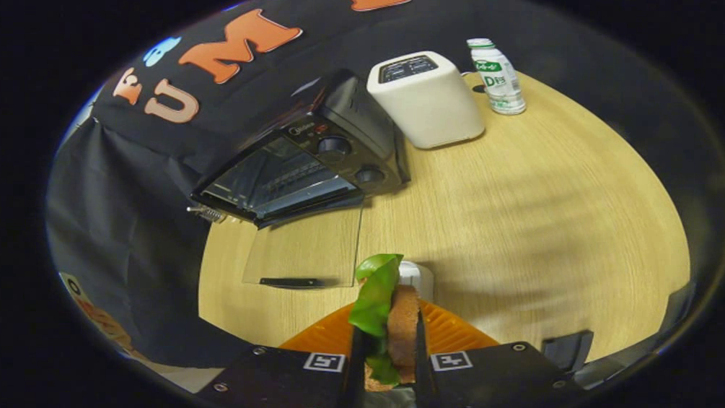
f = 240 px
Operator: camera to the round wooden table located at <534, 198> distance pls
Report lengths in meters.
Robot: 0.236 m
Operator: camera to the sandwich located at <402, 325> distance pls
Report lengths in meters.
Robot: 0.104 m
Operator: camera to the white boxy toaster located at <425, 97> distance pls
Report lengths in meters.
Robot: 0.279 m
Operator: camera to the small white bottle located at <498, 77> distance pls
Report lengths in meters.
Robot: 0.270 m
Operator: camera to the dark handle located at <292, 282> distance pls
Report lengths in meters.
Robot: 0.374 m
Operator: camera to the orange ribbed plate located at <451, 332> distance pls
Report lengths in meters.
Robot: 0.089 m
